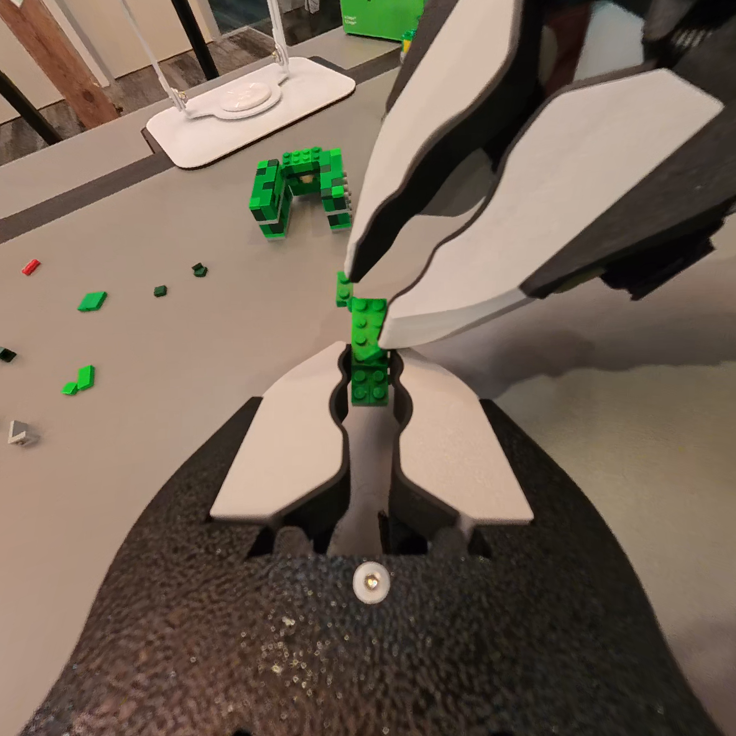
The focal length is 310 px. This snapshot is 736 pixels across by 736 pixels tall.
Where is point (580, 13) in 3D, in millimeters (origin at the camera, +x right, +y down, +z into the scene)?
(55, -92, 80)

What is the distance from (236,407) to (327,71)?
1.451 ft

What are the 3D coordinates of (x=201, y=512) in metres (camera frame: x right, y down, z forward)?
(-0.034, 0.030, 0.063)

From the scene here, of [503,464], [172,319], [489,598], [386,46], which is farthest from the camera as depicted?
[386,46]

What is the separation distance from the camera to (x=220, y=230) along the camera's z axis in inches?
10.35

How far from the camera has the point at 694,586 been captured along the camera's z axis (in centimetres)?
11.7

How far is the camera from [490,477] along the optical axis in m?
0.07

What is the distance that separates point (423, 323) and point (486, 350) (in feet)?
0.30

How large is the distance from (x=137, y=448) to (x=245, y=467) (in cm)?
14.6

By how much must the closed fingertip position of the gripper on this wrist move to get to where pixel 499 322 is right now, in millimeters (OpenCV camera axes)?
(78, -18, 40)

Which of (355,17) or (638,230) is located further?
(355,17)

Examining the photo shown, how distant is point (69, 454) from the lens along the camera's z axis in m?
0.18

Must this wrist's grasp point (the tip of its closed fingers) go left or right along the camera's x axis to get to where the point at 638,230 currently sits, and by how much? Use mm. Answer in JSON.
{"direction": "right", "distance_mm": 52}

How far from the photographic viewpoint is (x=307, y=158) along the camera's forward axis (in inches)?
9.37

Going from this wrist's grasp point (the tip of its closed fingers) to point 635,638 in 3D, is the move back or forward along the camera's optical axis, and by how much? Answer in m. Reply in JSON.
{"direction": "back", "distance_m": 0.097}

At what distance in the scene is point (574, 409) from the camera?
155mm

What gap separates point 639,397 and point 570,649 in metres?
0.16

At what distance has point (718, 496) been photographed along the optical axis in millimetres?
129

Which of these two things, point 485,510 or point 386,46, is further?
point 386,46

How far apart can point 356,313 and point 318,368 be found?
0.137 ft

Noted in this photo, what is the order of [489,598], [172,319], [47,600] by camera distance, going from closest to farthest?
[489,598]
[47,600]
[172,319]

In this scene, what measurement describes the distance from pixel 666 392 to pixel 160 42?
13.250 ft

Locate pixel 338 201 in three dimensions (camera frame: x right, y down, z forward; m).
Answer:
(-0.021, -0.118, 0.218)

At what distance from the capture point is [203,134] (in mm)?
344

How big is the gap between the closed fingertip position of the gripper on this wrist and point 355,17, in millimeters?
546

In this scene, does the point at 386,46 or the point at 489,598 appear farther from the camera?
the point at 386,46

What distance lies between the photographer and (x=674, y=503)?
130 mm
